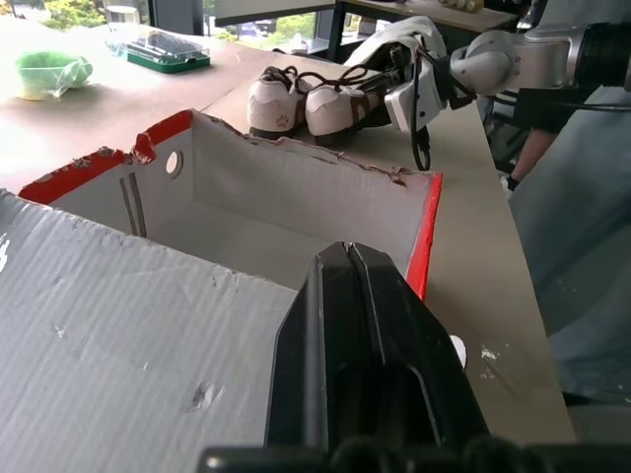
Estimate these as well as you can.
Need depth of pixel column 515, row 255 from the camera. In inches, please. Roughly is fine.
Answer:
13 inches
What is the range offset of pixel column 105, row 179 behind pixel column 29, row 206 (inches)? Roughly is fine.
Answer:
4 inches
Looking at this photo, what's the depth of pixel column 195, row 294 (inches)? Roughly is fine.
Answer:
5 inches
